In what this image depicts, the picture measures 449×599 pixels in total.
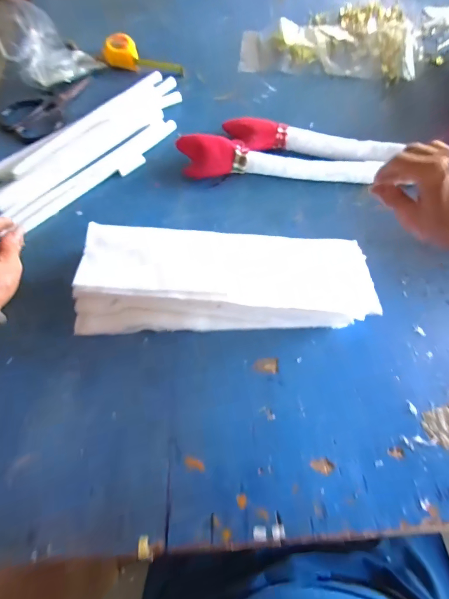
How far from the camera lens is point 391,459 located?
1.130 feet

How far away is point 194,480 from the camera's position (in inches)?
13.23

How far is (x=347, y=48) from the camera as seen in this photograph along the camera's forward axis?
25.27 inches

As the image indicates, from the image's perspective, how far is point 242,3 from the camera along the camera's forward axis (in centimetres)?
71.5

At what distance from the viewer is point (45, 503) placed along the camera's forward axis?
32.7 cm

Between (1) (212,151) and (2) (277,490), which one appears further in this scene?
(1) (212,151)

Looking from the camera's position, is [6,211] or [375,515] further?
[6,211]

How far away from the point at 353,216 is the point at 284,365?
257 millimetres

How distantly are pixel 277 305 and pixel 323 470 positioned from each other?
0.609 feet

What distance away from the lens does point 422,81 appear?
0.609m

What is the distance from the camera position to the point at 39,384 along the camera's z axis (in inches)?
15.07

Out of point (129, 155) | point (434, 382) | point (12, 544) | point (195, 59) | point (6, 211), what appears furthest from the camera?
point (195, 59)

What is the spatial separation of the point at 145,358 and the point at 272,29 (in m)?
0.710

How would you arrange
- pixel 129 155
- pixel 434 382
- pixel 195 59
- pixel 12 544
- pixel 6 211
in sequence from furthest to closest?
pixel 195 59
pixel 129 155
pixel 6 211
pixel 434 382
pixel 12 544

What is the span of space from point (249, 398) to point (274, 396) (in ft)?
0.097

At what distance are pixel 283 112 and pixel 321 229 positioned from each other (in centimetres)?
27.5

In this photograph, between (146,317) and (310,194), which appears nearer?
(146,317)

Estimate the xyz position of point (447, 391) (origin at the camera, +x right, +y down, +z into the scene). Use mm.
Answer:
(268, 110, 378)

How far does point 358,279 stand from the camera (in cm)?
38.2

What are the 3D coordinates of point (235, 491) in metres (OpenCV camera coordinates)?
(0.011, 0.201, 0.330)

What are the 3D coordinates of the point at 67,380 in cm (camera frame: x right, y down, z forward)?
(-19.3, 9.9, 38.6)

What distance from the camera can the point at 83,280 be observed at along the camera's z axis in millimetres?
360

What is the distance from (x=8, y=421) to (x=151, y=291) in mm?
220
